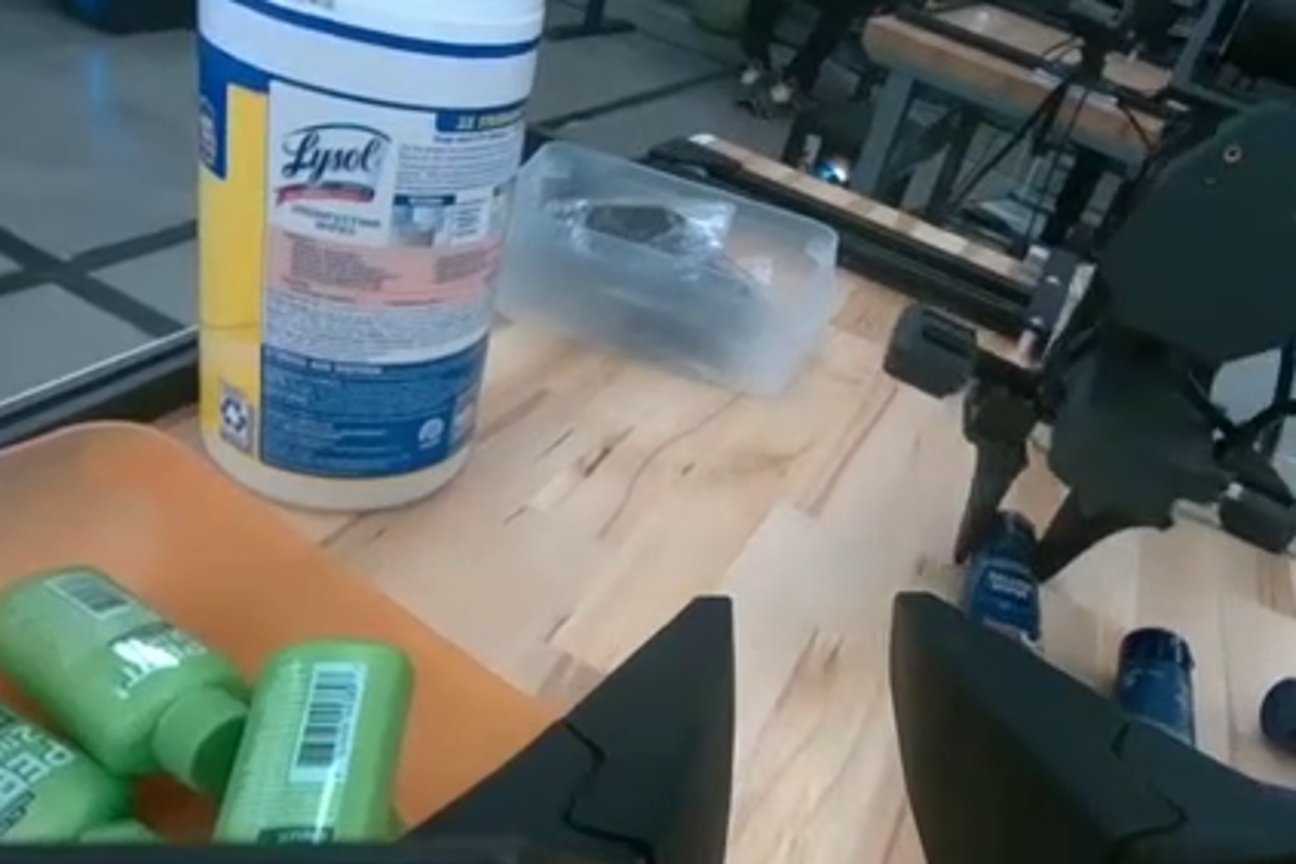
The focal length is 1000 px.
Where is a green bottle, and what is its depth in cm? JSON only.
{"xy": [335, 690], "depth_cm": 24.2}
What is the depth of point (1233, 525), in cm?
40.7
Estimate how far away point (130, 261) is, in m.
2.178
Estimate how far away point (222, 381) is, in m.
0.357
